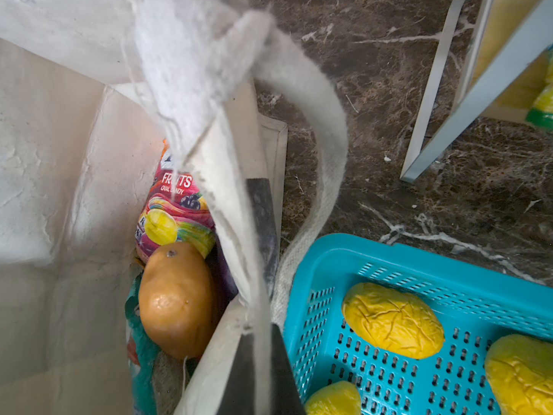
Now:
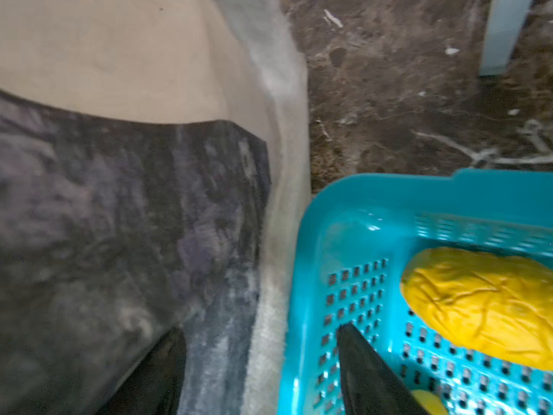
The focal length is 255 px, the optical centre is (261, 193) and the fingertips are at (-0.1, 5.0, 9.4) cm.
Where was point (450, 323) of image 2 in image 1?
[373, 330]
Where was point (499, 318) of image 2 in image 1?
[399, 327]
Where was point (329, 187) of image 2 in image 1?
[324, 236]
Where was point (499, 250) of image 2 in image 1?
[400, 288]
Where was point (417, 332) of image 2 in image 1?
[345, 340]
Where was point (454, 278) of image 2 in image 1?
[378, 302]
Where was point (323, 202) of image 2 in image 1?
[318, 246]
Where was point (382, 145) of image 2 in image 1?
[338, 207]
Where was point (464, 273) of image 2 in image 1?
[384, 300]
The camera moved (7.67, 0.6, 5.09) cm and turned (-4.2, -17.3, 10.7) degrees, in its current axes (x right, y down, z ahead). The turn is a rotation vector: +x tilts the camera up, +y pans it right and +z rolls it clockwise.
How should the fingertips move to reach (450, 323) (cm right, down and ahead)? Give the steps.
Match in image 1: (373, 330)
Lens distortion: small
Without the rotation = (373, 330) rotated by (4.2, 17.3, -10.7) degrees = (504, 299)
Parallax in x = 504 - 450 = 54 px
Pixels from centre = 504 - 261 = 243 px
Depth = (focal length * move right - pixels from centre * move ahead) / parallax = (255 * 7.67 - 243 * 5.09) / 54 = (1955.85 - 1236.87) / 54 = 718.98 / 54 = 13.3 cm
Right of the camera ~ 9.9 cm
Down from the camera ~ 6.3 cm
From the fingertips = (right, down, depth) - fingertips = (9.9, 6.3, 13.3) - (-0.1, 5.0, 9.4) = (10.0, 1.3, 3.9) cm
Is that point where the fingertips would close? no
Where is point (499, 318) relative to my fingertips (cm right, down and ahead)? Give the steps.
Match in image 1: (399, 327)
Lens distortion: small
Without the rotation = (399, 327) rotated by (4.2, 17.3, -10.7) degrees = (543, 294)
Parallax in x = 543 - 499 = 44 px
Pixels from centre = 543 - 261 = 282 px
Depth = (focal length * move right - pixels from centre * move ahead) / parallax = (255 * 7.67 - 282 * 5.09) / 44 = (1955.85 - 1435.38) / 44 = 520.47 / 44 = 11.8 cm
Right of the camera ~ 11.1 cm
Down from the camera ~ 5.4 cm
From the fingertips = (right, down, depth) - fingertips = (11.1, 5.4, 11.8) - (-0.1, 5.0, 9.4) = (11.2, 0.4, 2.4) cm
Is that point where the fingertips would close? no
